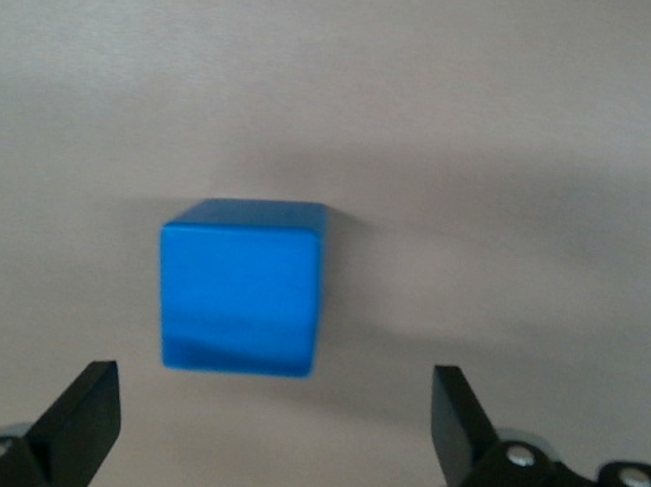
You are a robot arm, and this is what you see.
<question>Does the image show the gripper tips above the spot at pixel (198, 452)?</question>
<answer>yes</answer>
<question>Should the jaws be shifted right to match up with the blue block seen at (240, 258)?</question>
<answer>no</answer>
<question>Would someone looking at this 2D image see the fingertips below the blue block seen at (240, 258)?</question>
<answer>yes</answer>
